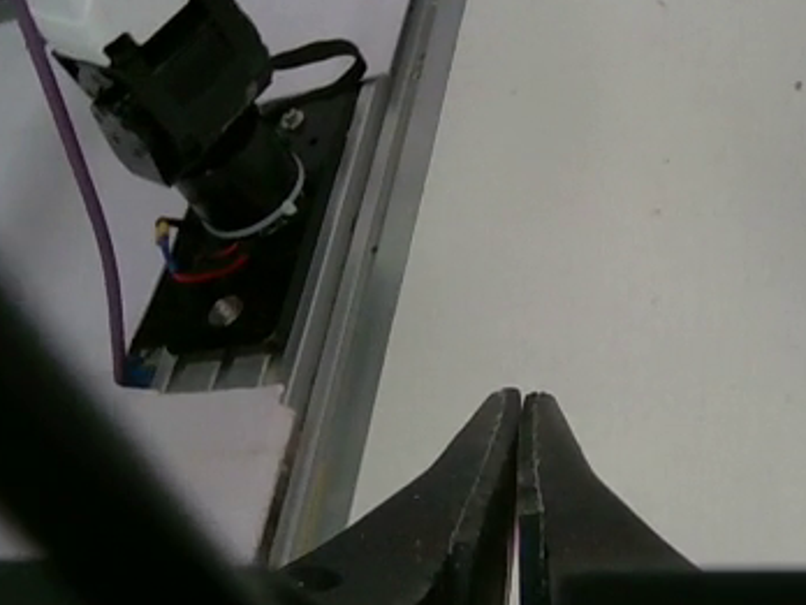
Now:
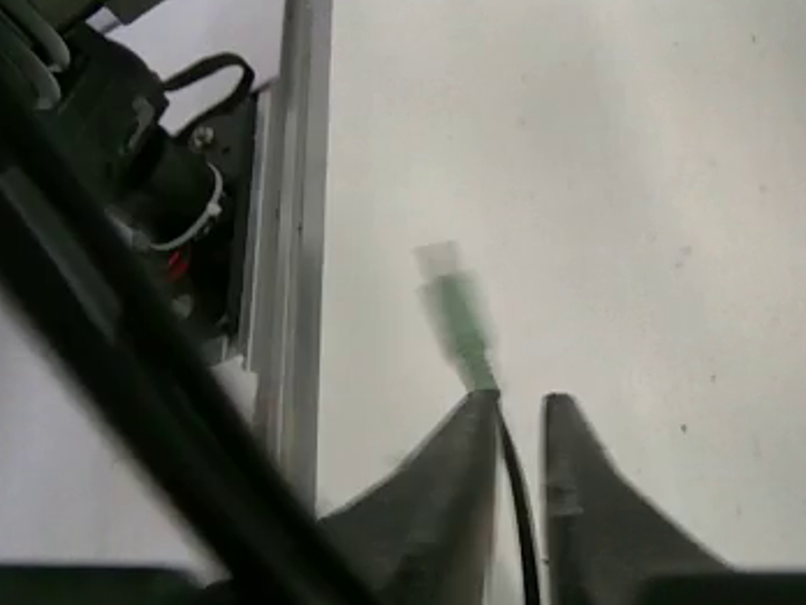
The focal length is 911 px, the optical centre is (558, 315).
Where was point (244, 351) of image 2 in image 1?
[285, 379]
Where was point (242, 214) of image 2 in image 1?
[316, 218]
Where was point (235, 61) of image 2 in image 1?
[349, 50]
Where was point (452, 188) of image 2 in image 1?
[561, 260]
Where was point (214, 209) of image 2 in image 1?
[289, 208]
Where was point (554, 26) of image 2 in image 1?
[712, 109]
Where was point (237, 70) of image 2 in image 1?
[349, 59]
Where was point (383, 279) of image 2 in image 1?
[461, 340]
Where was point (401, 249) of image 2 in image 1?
[489, 312]
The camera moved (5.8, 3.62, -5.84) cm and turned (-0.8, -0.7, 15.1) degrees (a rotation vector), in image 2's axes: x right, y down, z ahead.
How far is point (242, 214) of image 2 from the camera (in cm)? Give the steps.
Match in image 1: (316, 218)
Lens distortion: small
Without the rotation = (316, 218) rotated by (0.8, 0.7, -15.1) degrees = (309, 270)
Shift in x = 309 − 242 = 67 px
Pixels from centre = 309 − 558 = -249 px
Depth = (focal length × move right − pixels from centre × move ahead) ÷ shift = (911 × 5.8 − (-249) × (-5.84)) ÷ 67 = (5283.8 − 1454.16) ÷ 67 = 3829.64 ÷ 67 = 57.2 cm
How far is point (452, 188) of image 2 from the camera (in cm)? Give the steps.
Match in image 1: (561, 260)
Lens distortion: small
Without the rotation = (561, 260) rotated by (0.8, 0.7, -15.1) degrees = (556, 247)
Shift in x = 556 − 452 = 104 px
Pixels from centre = 556 − 558 = -2 px
Depth = (focal length × move right − pixels from centre × move ahead) ÷ shift = (911 × 5.8 − (-2) × (-5.84)) ÷ 104 = (5283.8 − 11.68) ÷ 104 = 5272.12 ÷ 104 = 50.7 cm
